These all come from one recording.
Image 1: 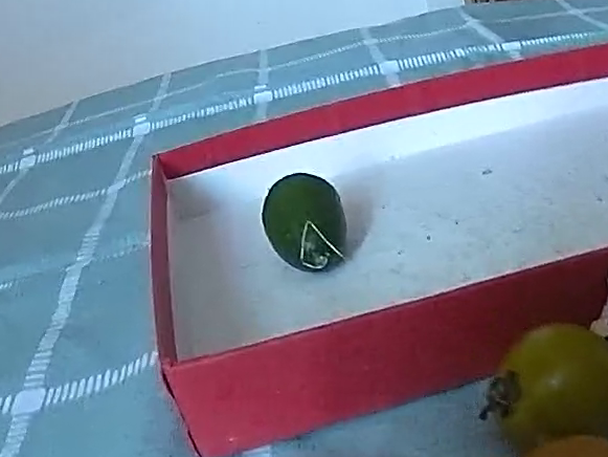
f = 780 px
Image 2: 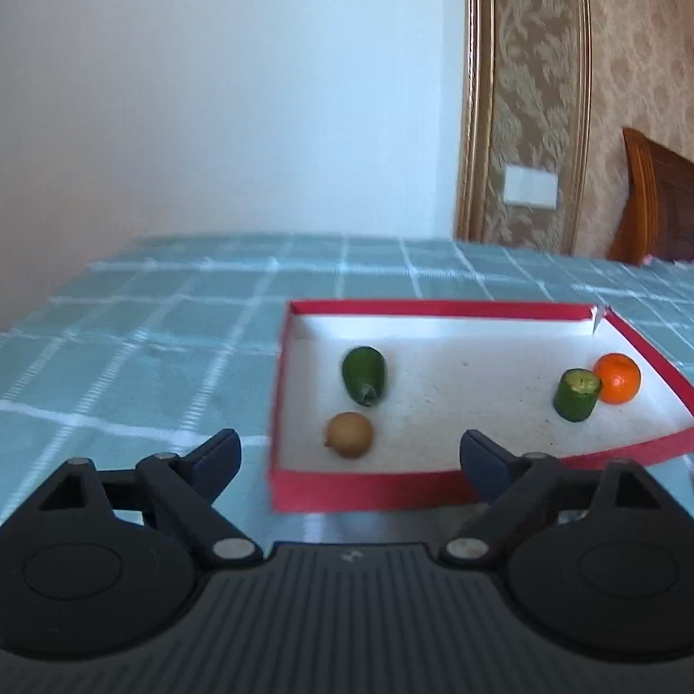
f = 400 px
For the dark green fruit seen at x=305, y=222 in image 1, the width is 0.031 m.
